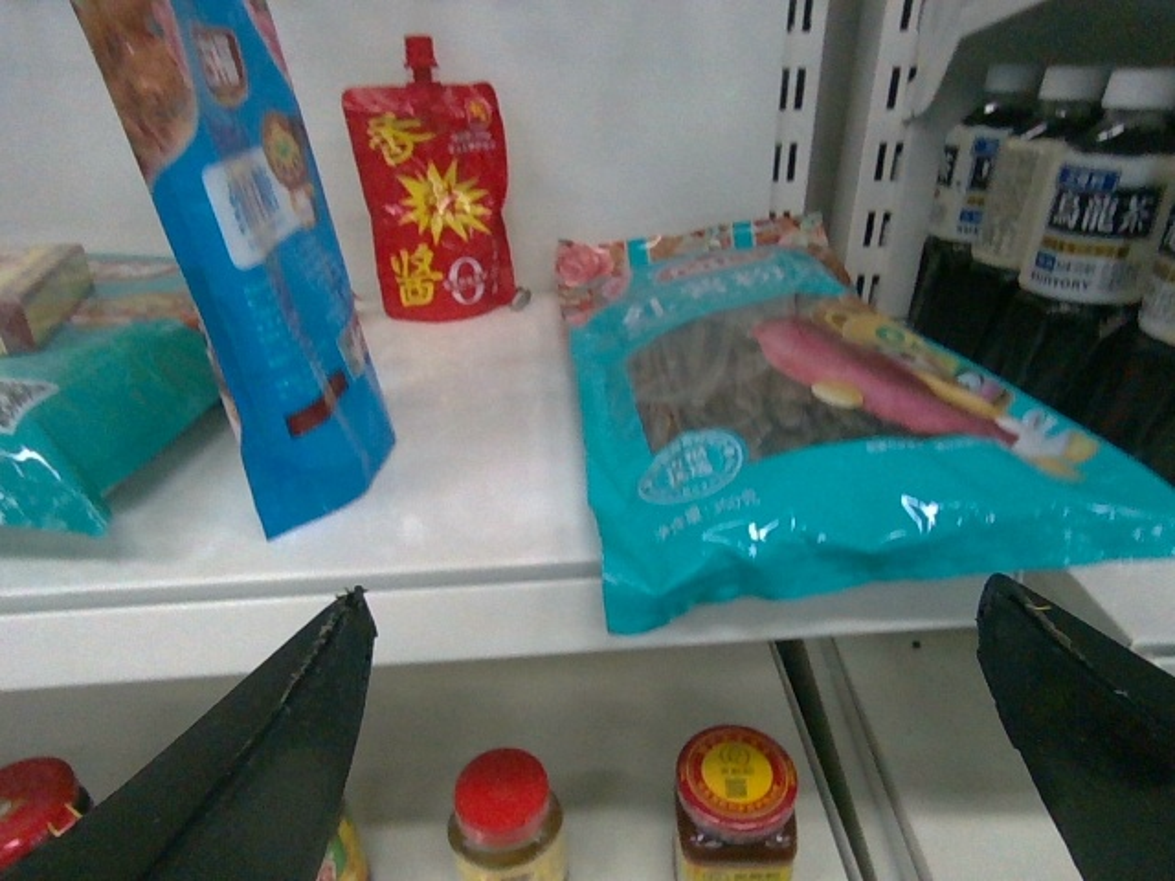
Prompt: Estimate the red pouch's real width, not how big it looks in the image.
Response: 0.096 metres wide.

